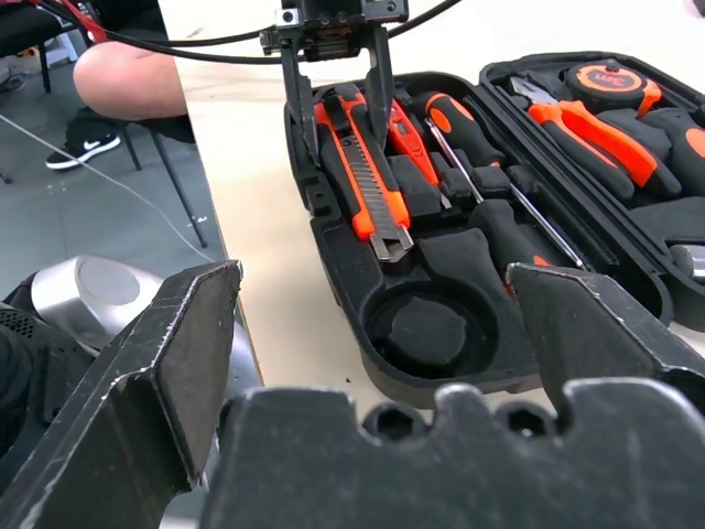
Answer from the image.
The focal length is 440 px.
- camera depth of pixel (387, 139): 285mm
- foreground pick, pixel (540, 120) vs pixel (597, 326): pixel (597, 326)
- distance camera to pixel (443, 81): 328mm
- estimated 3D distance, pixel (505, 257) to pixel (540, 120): 129mm
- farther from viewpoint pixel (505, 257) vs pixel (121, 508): pixel (505, 257)
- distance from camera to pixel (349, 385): 193mm
